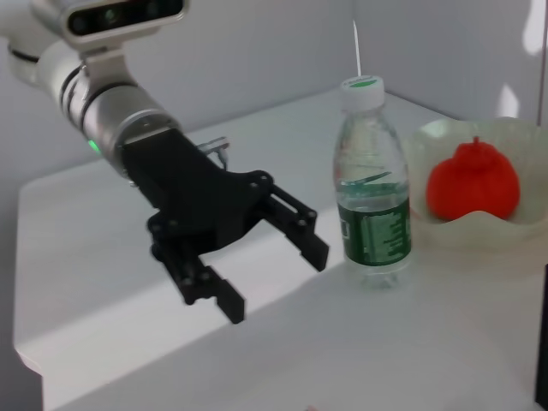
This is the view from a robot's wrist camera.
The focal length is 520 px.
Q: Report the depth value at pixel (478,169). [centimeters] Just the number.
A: 49
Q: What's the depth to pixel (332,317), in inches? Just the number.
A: 17
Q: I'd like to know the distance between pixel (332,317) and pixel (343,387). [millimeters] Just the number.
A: 74
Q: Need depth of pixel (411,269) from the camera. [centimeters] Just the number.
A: 47
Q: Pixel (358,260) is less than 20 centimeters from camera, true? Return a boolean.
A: False
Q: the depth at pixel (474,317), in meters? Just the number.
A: 0.41
